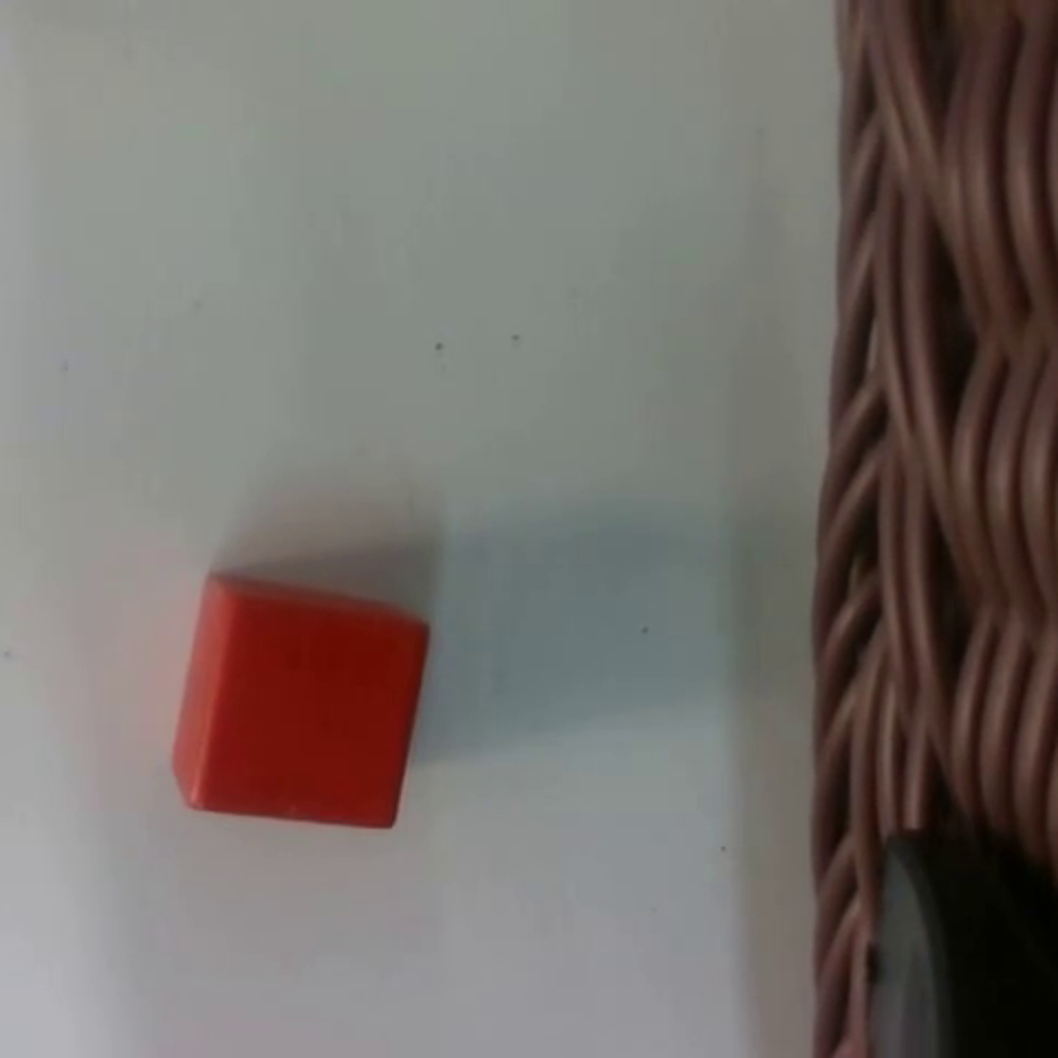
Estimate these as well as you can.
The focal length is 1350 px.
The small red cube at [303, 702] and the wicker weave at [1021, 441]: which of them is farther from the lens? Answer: small red cube
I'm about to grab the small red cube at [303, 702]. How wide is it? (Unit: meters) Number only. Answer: 0.032
